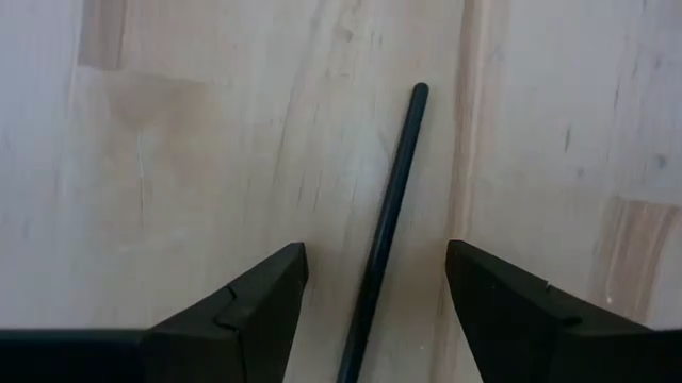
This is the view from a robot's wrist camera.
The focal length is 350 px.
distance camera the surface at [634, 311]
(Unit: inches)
It's roughly 5 in from the lens.
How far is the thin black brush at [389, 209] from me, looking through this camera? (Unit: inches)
Somewhere near 4 in.
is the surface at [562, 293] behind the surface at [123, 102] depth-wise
No.
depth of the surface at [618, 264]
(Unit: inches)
Somewhere near 5 in.
